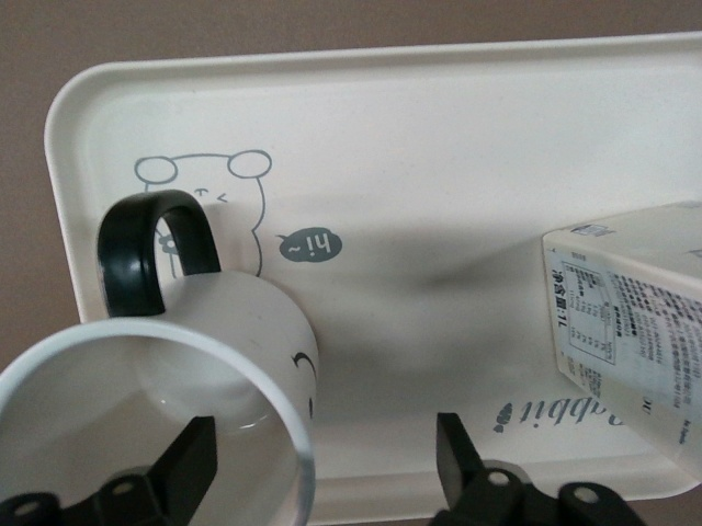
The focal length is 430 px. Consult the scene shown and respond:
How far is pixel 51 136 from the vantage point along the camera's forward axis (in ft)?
0.56

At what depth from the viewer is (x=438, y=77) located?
179 millimetres

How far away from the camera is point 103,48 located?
175 mm

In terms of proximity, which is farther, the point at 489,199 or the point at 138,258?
the point at 489,199

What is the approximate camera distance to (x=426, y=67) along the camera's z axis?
178mm

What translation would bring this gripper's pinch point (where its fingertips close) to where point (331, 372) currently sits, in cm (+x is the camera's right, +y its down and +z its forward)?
(-0.1, -1.2, 4.2)

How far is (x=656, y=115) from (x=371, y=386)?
17.9cm

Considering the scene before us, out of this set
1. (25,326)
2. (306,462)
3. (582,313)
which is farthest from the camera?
(25,326)

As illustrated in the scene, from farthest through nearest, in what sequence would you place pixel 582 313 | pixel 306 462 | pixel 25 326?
pixel 25 326 > pixel 582 313 > pixel 306 462

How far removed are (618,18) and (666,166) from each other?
68 millimetres

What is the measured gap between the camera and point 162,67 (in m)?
0.17

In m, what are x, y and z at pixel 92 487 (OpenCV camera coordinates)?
(-0.092, 0.077, 0.148)

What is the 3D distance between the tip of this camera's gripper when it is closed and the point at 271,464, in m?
0.04

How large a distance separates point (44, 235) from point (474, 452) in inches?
7.85

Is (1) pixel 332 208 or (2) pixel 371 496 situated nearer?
(1) pixel 332 208

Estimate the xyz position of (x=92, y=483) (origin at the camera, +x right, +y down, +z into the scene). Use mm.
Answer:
(-92, 76, 148)

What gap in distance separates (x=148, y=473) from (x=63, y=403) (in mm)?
47

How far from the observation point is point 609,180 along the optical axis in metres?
0.19

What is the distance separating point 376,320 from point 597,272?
0.09 metres

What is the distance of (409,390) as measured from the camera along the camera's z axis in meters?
0.21

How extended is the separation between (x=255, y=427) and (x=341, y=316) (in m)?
0.07

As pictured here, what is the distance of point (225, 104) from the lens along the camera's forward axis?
17.9cm

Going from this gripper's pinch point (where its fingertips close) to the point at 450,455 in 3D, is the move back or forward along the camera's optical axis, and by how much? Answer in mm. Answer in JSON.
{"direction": "back", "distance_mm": 33}

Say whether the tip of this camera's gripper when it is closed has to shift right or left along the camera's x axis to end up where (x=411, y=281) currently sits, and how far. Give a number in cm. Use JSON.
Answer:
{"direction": "right", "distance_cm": 3.7}

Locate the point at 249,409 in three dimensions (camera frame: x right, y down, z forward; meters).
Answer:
(-0.051, 0.069, 0.207)

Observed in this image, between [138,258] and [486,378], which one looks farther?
[486,378]

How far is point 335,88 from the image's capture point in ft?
0.59
